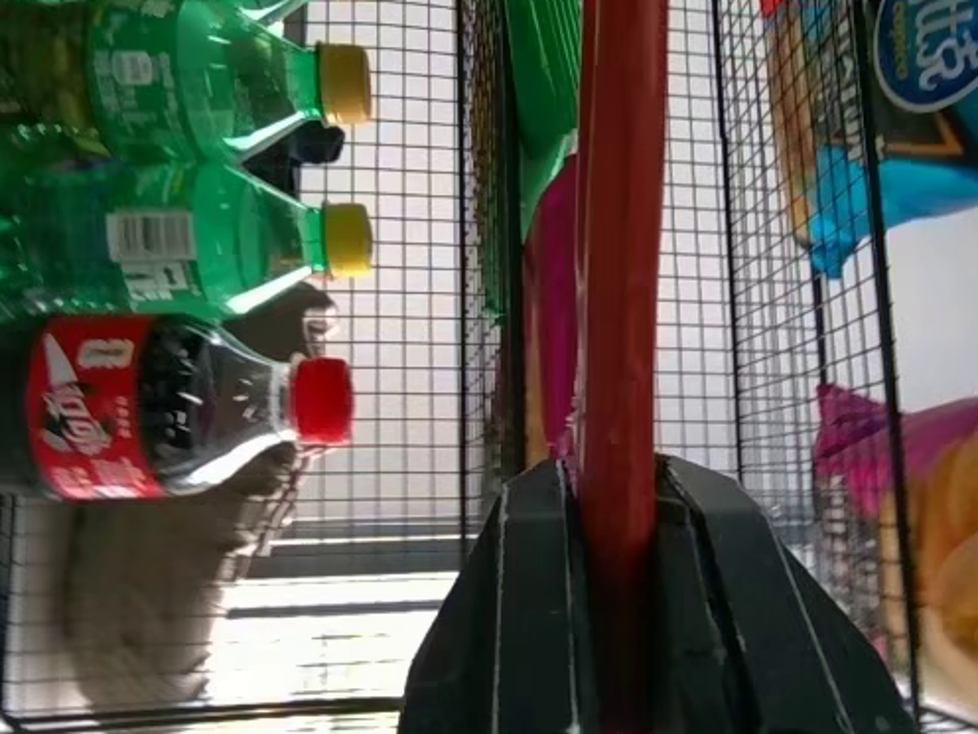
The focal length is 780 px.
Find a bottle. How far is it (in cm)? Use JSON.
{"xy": [56, 407], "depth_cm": 22.5}
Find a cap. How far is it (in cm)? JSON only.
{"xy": [320, 381], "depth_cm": 25.6}
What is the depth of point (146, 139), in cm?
28.8
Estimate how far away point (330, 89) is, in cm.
30.7
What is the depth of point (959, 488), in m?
0.24
